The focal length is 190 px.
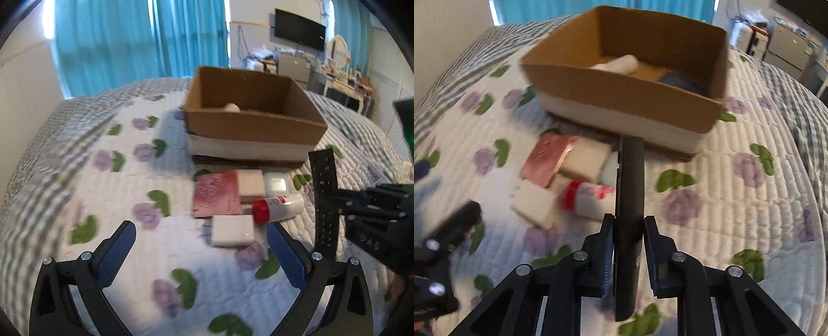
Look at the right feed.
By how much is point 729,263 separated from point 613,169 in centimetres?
16.3

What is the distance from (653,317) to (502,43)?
664 millimetres

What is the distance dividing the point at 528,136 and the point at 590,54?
175mm

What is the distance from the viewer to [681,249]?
0.170 m

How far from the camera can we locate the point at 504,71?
286 millimetres

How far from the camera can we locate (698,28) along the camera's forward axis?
20.6 cm

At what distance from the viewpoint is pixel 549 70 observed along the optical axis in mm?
159

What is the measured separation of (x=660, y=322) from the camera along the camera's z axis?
0.446 feet

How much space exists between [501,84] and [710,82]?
14.62 inches

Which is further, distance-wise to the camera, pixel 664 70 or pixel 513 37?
pixel 513 37

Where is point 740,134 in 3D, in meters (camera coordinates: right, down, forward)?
(0.161, -0.046, 0.215)

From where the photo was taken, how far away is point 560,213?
0.652 ft

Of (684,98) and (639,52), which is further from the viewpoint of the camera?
(639,52)

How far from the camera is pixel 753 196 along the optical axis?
6.71 inches

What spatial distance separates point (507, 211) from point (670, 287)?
0.691 ft

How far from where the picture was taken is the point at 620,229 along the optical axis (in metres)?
0.104

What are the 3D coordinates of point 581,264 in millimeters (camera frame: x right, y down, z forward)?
(-17, 40, 70)

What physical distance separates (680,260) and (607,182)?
146mm

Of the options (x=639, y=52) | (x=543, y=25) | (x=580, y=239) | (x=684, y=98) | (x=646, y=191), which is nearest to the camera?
(x=684, y=98)

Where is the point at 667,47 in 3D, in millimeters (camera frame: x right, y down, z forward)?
(76, -202, 262)

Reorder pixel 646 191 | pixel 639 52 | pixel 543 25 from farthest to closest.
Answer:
pixel 543 25 > pixel 639 52 > pixel 646 191

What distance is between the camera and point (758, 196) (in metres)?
0.167

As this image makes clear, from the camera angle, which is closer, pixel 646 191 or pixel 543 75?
pixel 543 75
